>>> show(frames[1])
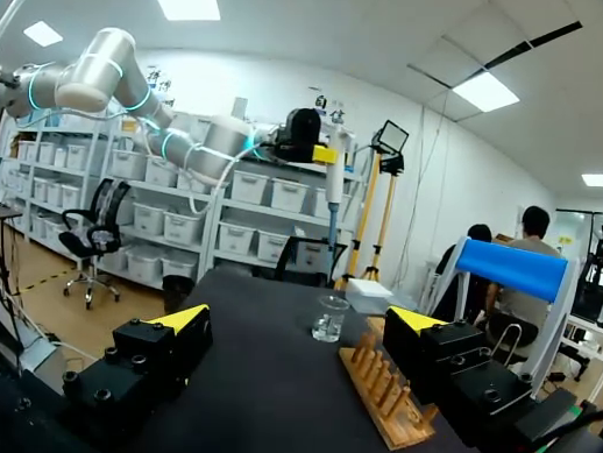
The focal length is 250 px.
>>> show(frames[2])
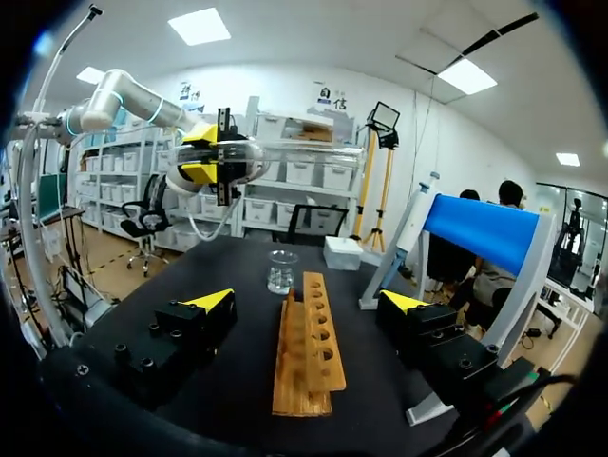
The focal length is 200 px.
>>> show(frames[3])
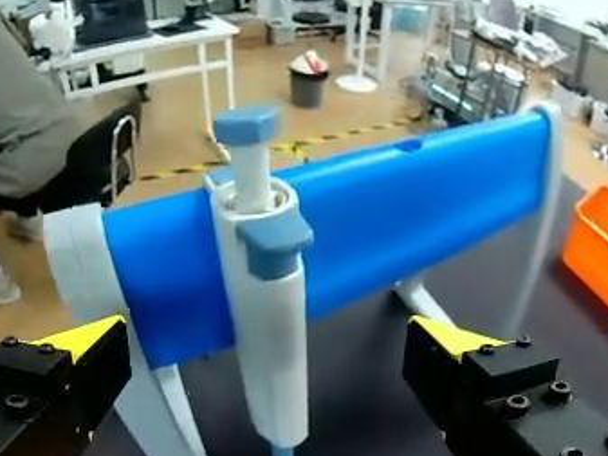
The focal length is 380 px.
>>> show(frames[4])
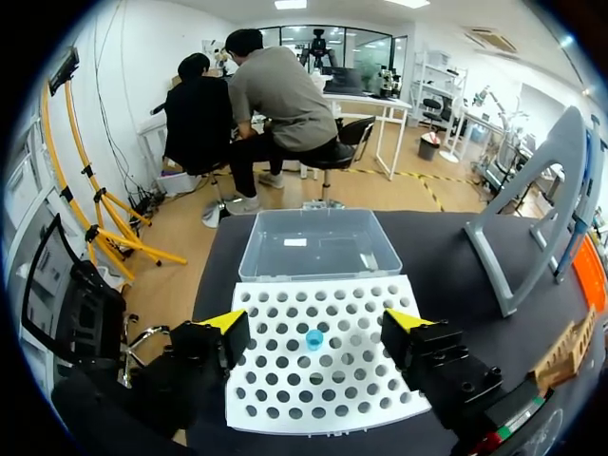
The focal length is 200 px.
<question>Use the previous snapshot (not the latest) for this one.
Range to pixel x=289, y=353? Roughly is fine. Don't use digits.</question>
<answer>thirteen centimetres</answer>
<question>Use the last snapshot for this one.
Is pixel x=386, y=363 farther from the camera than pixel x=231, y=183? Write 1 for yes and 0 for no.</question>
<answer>0</answer>
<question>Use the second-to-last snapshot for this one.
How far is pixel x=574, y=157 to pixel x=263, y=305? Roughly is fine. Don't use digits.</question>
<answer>three hundred centimetres</answer>
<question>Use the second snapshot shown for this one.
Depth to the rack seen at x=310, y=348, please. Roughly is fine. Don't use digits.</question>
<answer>eighteen centimetres</answer>
